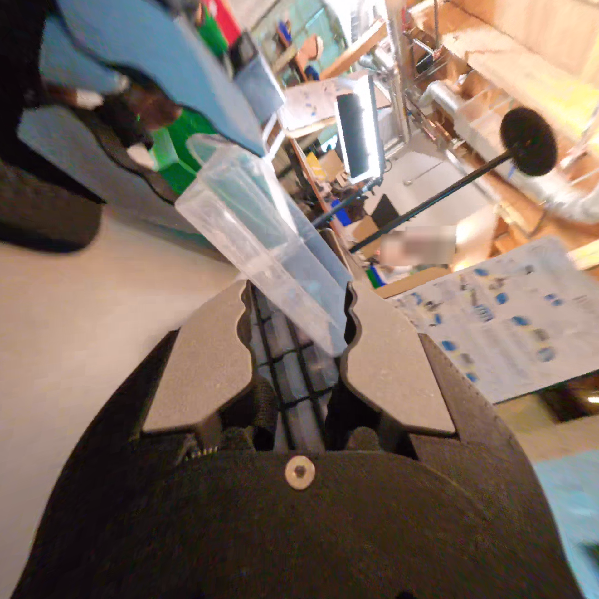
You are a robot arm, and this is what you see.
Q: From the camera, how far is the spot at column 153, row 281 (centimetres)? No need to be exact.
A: The depth is 32 centimetres.
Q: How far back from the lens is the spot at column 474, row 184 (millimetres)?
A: It's roughly 4613 millimetres from the lens.
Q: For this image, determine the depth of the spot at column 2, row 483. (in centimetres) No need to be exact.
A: Roughly 16 centimetres from the viewpoint.
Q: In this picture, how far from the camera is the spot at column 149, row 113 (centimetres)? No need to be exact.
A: Its depth is about 15 centimetres.
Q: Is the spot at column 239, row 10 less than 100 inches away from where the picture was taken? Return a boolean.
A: false
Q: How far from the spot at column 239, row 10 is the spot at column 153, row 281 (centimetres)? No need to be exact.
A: It's about 564 centimetres.
